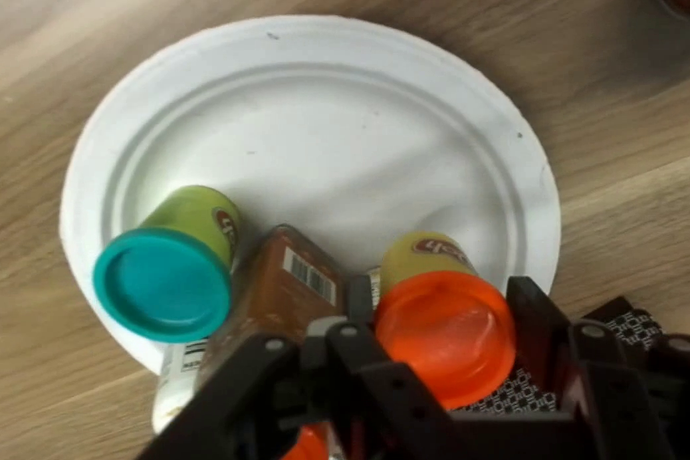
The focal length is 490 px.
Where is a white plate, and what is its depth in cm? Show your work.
Pixel: (313, 114)
Edge pixels: (60, 225), (530, 127)
Apparent size = sqrt((530 - 60)^2 + (225 - 127)^2) = 480 px
Physical size: about 19.7 cm
Depth = focal length * physical size / apparent size = 490 * 19.7 / 480 = 20.1 cm
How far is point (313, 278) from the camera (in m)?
0.212
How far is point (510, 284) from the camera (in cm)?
16.3
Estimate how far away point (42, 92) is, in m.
0.201
